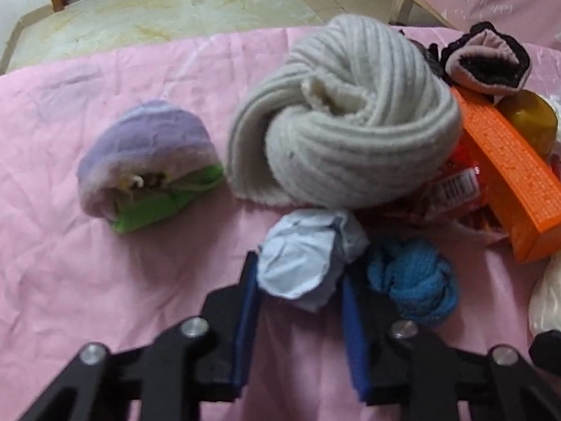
Q1. Turning the picture a quarter turn counterclockwise, is the crumpled pale blue paper ball then below or above the blue knitted sock at <412, 278>?
(A) above (B) below
A1. B

Q2. From the camera's view, which side of the blue knitted sock at <412, 278> should you push, left or right, to slide it toward the crumpled pale blue paper ball?
(A) right (B) left
A2. A

